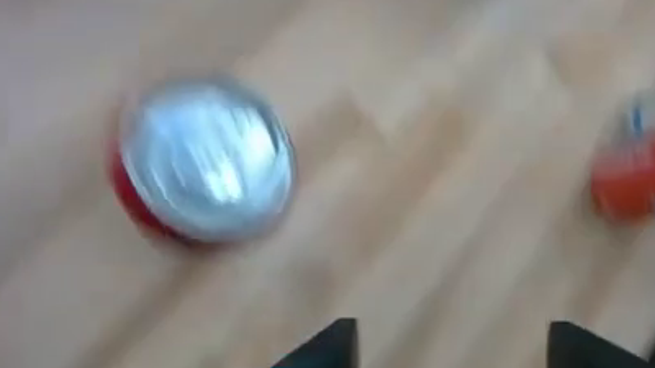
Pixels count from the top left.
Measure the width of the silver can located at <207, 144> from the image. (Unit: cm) 5.6
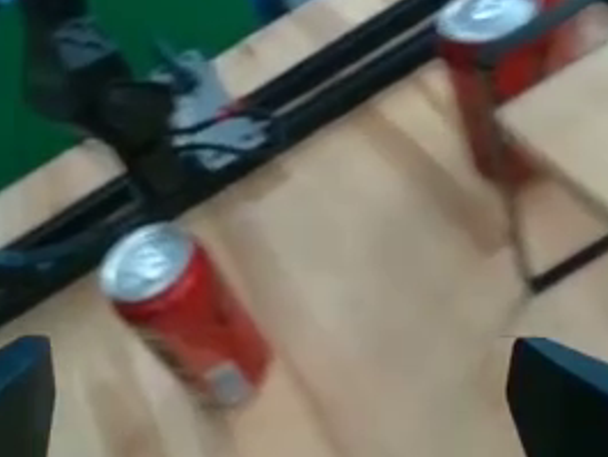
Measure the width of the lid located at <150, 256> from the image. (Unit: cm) 5.7
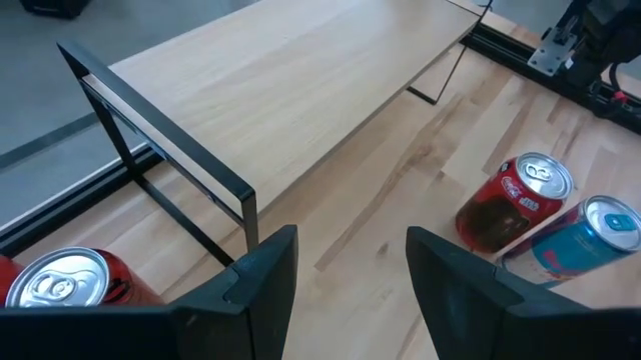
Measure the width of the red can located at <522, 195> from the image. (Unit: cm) 6.1
